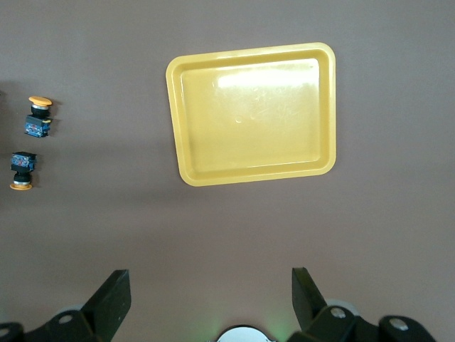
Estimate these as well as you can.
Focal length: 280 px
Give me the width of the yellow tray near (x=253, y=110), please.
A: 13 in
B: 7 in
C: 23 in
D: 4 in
A
